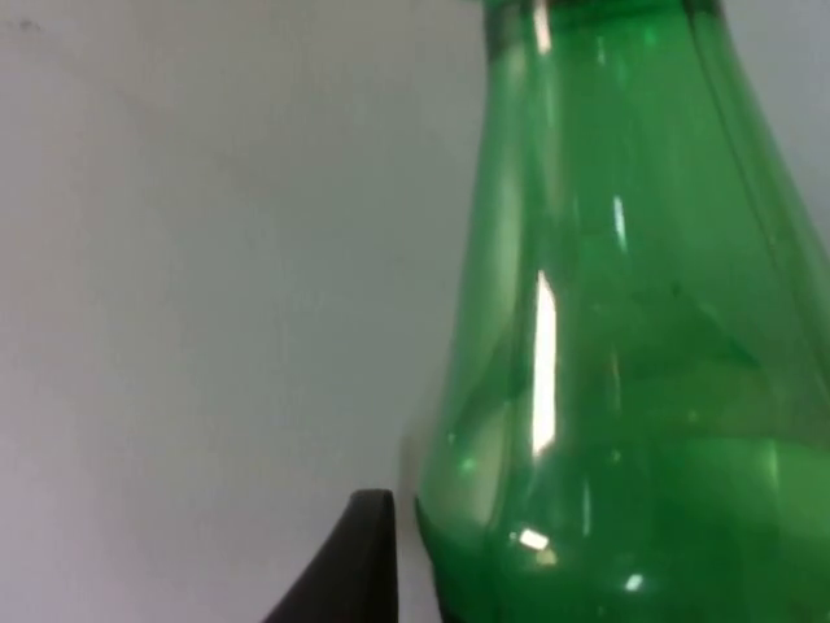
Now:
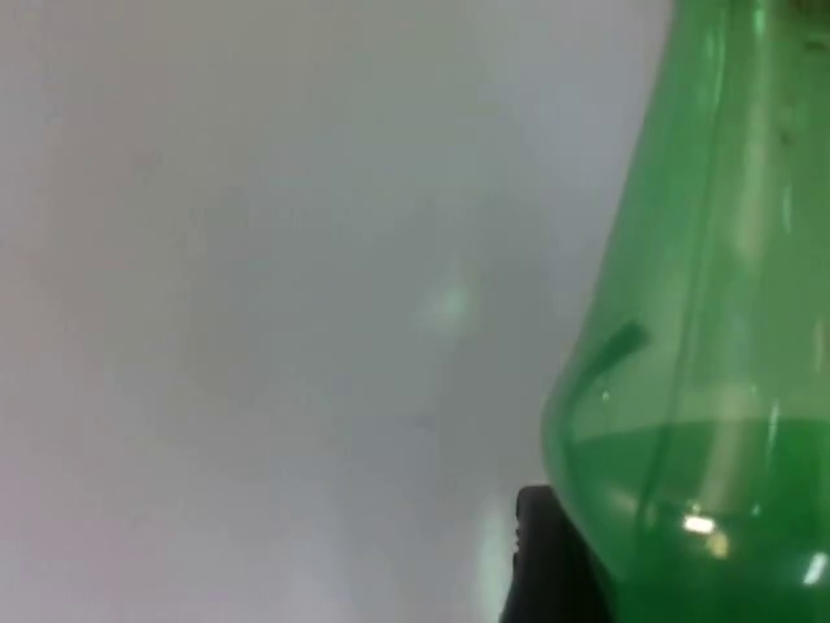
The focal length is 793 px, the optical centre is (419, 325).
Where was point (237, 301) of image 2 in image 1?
[405, 146]
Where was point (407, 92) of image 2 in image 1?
out of view
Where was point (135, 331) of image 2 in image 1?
[267, 190]
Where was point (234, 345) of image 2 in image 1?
[400, 211]
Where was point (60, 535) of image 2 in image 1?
[182, 459]
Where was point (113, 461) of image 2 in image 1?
[245, 366]
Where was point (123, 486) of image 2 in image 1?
[259, 398]
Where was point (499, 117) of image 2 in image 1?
out of view
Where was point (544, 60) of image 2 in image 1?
out of view
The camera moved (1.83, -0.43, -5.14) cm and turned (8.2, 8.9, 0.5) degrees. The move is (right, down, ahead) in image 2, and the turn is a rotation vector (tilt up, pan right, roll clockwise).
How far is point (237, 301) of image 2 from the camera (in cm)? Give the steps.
Same point in image 1: (405, 146)
Lens distortion: small
Corrected for the turn = (405, 146) rotated by (-8.2, -8.9, -0.5) degrees = (281, 261)
Shift in x = 281 - 237 = 44 px
Pixels from centre = 281 - 419 = -138 px
Depth = (focal length · move right - pixels from centre · move ahead) / shift = (793 · 1.83 - (-138) · (-5.14)) / 44 = (1451.19 - 709.32) / 44 = 741.87 / 44 = 16.9 cm
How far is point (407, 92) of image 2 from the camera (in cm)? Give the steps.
Same point in image 1: out of view, so can't triangulate
Estimated depth ≈ 17.5 cm
